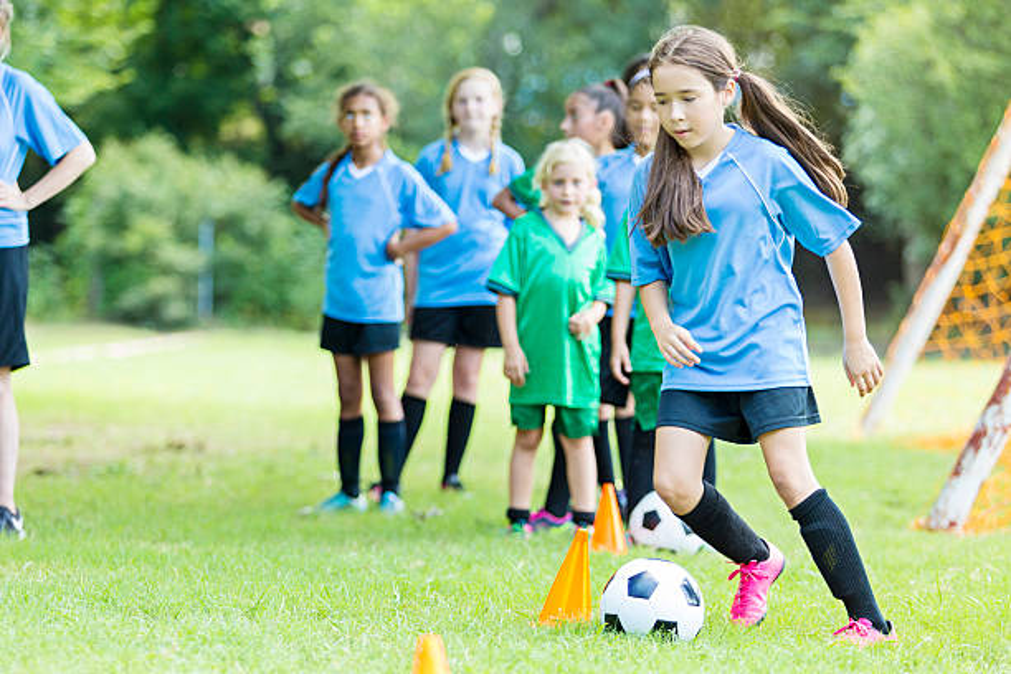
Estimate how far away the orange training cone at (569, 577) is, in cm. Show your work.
Edge pixels: (586, 529), (547, 624)
Real size ≈ 32.0 cm
Size in the image = √((586 − 547)² + (624 − 529)²) = 103 px
Focal length ≈ 2530 px
Distance from the camera = focal length × real size / size in the image = 2530 × 32.0 / 103 = 786.0 cm
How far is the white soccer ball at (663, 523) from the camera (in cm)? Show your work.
Edge pixels: (640, 500), (693, 554)
Real size ≈ 32.2 cm
Size in the image = √((693 − 640)² + (554 − 500)²) = 76 px
Distance from the camera = focal length × real size / size in the image = 2530 × 32.2 / 76 = 1071.9 cm
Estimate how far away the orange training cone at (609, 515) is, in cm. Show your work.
Edge pixels: (609, 483), (609, 553)
Real size ≈ 28.8 cm
Size in the image = 553 − 483 = 70 px
Distance from the camera = focal length × real size / size in the image = 2530 × 28.8 / 70 = 1040.9 cm
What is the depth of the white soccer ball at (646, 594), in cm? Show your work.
Edge pixels: (598, 604), (705, 604)
Real size ≈ 31.5 cm
Size in the image = 705 − 598 = 107 px
Distance from the camera = focal length × real size / size in the image = 2530 × 31.5 / 107 = 744.8 cm
